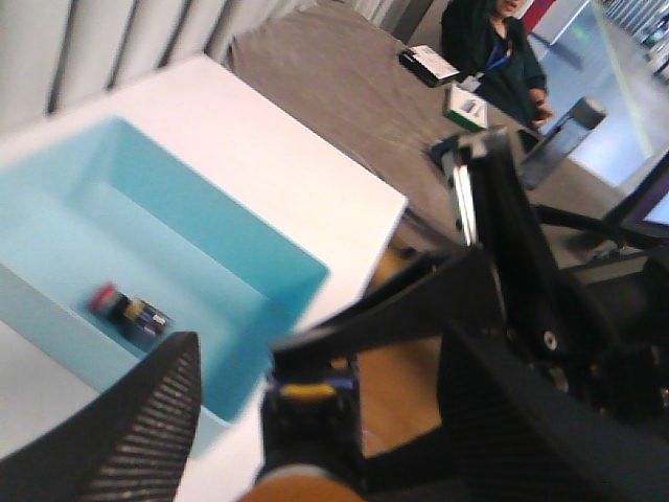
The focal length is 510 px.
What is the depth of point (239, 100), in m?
0.94
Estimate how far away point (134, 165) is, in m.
0.65
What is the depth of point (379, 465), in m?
0.15
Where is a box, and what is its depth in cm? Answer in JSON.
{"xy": [100, 208], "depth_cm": 63.6}
